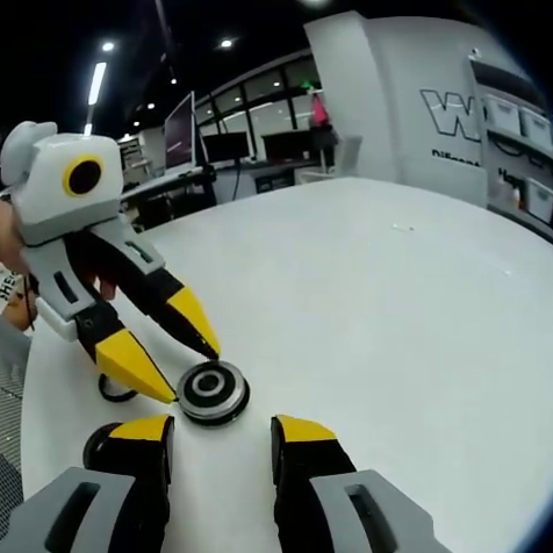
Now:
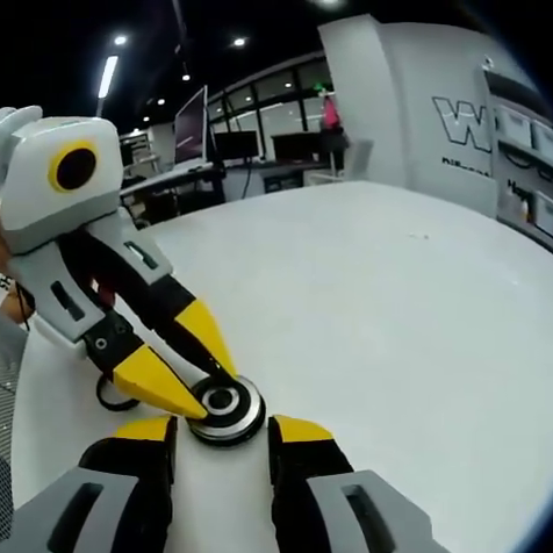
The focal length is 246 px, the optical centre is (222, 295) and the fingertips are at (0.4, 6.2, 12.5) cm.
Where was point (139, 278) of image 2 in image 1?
[138, 269]
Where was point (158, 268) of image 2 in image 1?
[153, 262]
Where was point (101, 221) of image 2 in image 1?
[104, 224]
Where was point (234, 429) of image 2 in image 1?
[220, 408]
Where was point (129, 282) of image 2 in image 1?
[129, 274]
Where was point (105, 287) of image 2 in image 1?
[107, 282]
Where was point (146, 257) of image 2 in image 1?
[143, 253]
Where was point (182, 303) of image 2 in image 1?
[173, 289]
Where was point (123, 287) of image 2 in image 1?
[123, 279]
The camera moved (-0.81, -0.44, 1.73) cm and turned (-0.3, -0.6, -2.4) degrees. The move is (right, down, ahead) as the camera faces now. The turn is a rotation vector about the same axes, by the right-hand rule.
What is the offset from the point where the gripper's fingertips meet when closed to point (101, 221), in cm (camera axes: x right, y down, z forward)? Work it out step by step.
Same point in image 1: (104, 224)
Lens distortion: too large to triangulate
Depth ≈ 13.9 cm
Right of the camera ≈ -7.7 cm
Down from the camera ≈ -4.8 cm
Offset = (right, down, depth) − fingertips = (-7.7, -4.8, 13.9) − (0.4, 6.2, 12.5) = (-8.1, -11.0, 1.4) cm
Between the fingers? no
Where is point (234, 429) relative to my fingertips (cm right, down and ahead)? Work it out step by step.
Same point in image 1: (220, 408)
Lens distortion: too large to triangulate
Depth ≈ 10.8 cm
Right of the camera ≈ 0.6 cm
Down from the camera ≈ 6.5 cm
Offset = (right, down, depth) − fingertips = (0.6, 6.5, 10.8) − (0.4, 6.2, 12.5) = (0.2, 0.3, -1.7) cm
Between the fingers? yes
